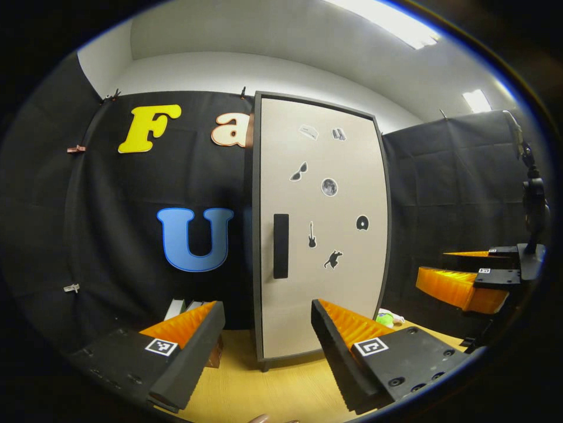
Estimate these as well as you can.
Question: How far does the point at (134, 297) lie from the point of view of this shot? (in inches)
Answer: 23.3

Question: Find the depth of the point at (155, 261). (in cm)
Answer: 66.6

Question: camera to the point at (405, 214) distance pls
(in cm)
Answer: 112.8

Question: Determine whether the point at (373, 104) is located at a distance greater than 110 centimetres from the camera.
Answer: Yes.

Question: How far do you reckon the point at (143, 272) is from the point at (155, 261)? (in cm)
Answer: 9.2

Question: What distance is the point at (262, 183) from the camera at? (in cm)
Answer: 40.2

